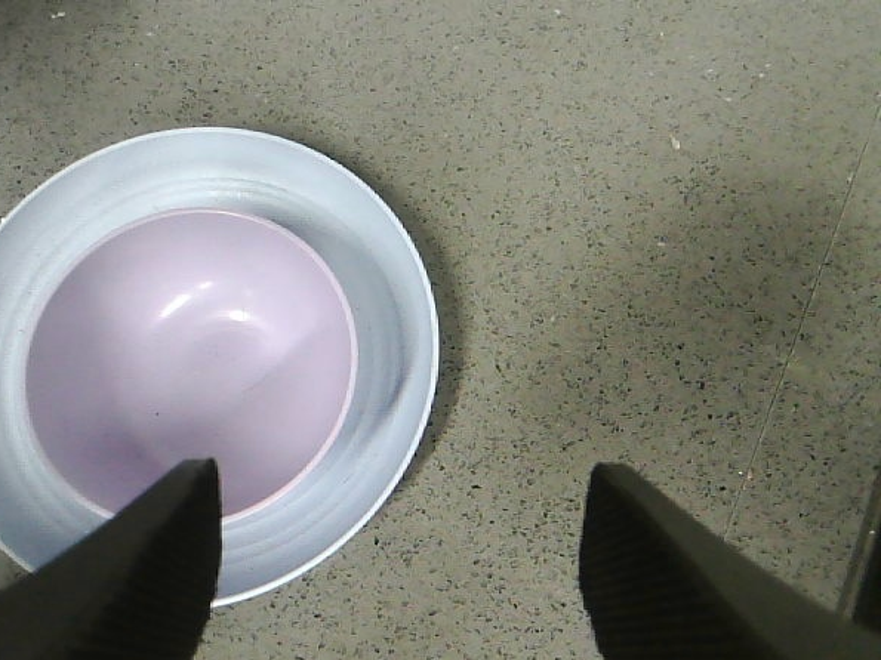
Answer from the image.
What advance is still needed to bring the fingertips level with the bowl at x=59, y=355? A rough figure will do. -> 19 cm
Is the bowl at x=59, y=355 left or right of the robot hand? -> Left
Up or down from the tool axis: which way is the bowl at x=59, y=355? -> Down
